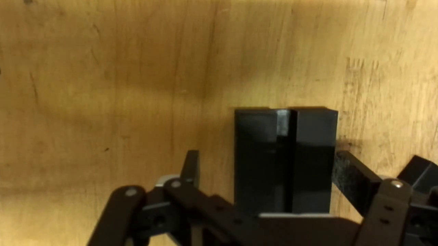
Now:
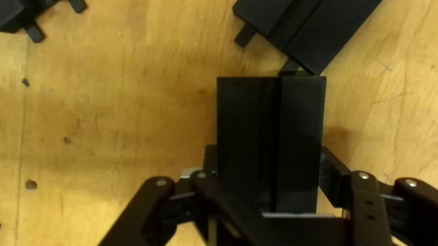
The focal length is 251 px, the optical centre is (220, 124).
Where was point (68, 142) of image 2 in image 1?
[28, 2]
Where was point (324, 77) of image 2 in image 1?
moved
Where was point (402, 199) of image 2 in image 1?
on the gripper
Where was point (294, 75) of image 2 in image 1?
moved
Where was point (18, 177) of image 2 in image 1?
out of view
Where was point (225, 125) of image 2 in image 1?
moved
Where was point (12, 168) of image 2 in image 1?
out of view
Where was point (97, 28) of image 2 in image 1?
out of view
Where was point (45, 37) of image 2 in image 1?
out of view
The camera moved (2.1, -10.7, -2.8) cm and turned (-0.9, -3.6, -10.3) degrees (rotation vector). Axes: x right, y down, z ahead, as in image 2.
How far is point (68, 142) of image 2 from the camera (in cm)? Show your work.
Match in image 1: (28, 2)
Lens distortion: small
With the camera's turn undone = (28, 2) rotated by (0.9, 3.6, 10.3) degrees = (74, -28)
Disparity in y = -28 - 142 = -170 px
Pixels from centre = -28 - 124 = -152 px
Depth = (focal length * move down - pixels from centre * move ahead) / disparity = (251 * (-10.7) - (-152) * (-2.8)) / (-170) = (-2685.7 - 425.6) / (-170) = -3111.3 / (-170) = 18.3 cm
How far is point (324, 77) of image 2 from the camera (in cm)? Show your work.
Match in image 1: it moved, so can't triangulate
Estimated depth ≈ 14.3 cm
